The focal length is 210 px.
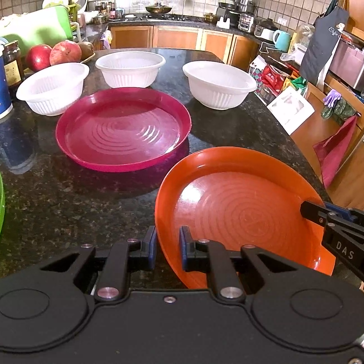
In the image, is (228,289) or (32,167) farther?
(32,167)

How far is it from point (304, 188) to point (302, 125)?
157.3cm

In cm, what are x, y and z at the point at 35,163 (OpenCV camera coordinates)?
(-19.1, -2.5, 22.4)

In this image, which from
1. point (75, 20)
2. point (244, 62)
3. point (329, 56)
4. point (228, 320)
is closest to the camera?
point (228, 320)

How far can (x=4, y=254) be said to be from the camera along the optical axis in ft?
0.475

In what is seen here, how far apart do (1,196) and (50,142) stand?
11.6cm

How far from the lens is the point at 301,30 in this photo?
4.079 ft

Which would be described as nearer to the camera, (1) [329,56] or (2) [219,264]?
(2) [219,264]

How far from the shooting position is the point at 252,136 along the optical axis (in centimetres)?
30.9

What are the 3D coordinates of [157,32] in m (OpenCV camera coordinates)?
(-0.265, -1.747, 1.976)

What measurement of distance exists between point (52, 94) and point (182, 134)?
19.7cm

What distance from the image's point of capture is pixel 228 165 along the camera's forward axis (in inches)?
8.99

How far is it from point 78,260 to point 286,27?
2681 millimetres

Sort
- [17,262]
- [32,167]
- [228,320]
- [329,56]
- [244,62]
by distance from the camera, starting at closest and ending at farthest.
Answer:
[228,320]
[17,262]
[32,167]
[329,56]
[244,62]

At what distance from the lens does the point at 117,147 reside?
253 mm

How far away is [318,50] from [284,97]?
49.9cm

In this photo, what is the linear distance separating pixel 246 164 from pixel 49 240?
0.732ft

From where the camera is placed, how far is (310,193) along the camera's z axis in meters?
0.202

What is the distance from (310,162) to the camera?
4.719 feet

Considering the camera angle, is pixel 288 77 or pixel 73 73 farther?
pixel 288 77

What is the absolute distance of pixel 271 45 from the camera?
1701 mm

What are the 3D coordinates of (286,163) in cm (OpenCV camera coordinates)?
(15.4, -2.7, 28.0)

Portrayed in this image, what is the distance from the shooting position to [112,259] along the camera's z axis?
3.18 inches
